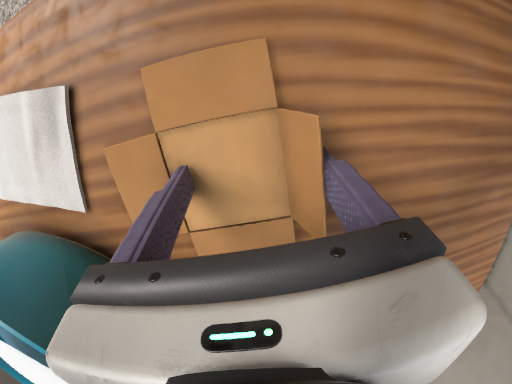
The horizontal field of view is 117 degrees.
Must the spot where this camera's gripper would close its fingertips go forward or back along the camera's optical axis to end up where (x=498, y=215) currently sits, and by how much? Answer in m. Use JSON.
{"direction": "forward", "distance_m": 0.045}

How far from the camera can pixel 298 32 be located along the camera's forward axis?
161mm

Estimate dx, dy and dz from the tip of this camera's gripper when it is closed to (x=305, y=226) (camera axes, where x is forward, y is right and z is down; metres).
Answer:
(-0.003, 0.046, 0.049)

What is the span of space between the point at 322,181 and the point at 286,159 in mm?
48

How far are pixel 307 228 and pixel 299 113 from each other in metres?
0.094

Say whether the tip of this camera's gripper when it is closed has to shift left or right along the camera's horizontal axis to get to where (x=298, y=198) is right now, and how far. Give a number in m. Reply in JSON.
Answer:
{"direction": "right", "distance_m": 0.040}

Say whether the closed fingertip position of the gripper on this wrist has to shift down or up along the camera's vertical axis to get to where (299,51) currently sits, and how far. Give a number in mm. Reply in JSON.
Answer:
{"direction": "up", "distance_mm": 86}

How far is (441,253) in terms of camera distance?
0.061 m

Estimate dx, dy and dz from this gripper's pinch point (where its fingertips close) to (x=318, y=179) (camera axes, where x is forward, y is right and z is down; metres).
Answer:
(-0.046, 0.046, 0.013)

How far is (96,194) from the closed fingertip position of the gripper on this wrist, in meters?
0.157

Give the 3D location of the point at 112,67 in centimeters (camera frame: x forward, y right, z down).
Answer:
(16.5, -11.8, -10.2)

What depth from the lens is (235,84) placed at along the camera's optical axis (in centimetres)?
17.5

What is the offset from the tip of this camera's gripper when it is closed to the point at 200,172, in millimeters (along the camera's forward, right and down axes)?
(1, -41, 4)

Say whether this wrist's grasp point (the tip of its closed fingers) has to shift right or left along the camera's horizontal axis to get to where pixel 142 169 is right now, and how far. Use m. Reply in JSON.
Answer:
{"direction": "left", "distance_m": 0.093}

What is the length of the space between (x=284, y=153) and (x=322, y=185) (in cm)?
5.1

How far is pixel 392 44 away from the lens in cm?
16.2

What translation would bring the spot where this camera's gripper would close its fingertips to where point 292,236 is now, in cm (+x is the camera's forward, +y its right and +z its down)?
(3.1, 4.1, 6.4)

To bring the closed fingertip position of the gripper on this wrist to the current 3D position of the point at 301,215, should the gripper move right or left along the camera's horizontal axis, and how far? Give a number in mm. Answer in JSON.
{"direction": "right", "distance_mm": 43}

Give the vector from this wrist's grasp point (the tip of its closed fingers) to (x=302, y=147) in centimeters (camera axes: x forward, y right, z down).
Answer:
(-4.0, 3.7, -0.9)

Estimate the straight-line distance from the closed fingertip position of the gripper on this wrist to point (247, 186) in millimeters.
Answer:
18
